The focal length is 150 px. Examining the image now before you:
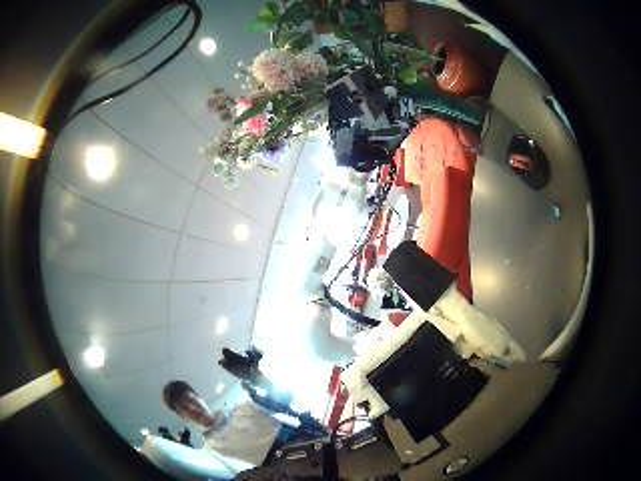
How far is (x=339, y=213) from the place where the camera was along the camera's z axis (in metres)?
0.39

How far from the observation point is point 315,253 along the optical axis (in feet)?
1.28

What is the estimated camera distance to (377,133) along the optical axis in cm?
22.8

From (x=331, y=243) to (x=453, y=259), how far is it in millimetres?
904

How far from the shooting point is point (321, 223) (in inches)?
15.60

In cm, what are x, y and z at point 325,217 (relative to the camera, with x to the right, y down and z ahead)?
(2.5, -5.1, 39.8)

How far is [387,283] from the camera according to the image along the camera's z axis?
124.2 cm

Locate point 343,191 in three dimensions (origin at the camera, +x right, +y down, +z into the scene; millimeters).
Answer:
(74, -122, 395)

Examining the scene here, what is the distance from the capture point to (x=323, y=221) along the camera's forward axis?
0.40 meters

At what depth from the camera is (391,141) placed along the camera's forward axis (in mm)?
263

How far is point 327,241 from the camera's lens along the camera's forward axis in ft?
1.27

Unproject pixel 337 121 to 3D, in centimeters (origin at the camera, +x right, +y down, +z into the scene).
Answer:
(3.8, -20.5, 22.7)

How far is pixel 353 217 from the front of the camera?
1.255ft
